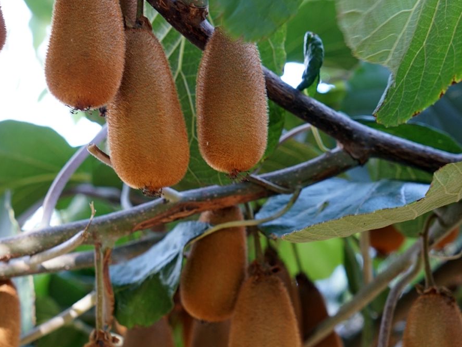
How far apart, point to point, are the green leaf at (x=151, y=277) and the fruit stem at (x=390, y=318)? [centimetres] 11.8
What's the camera's distance to the brown fuzzy kiwi at (x=147, y=118)? [centimetres] 42.5
How much length does the brown fuzzy kiwi at (x=147, y=118) have? [centimetres] 6.6
How far off is the green leaf at (x=151, y=277) from whoever took this picture? [centimetres] 56.2
I want to know how far the fruit stem at (x=390, y=318) is from the camera. [centimetres] 54.4
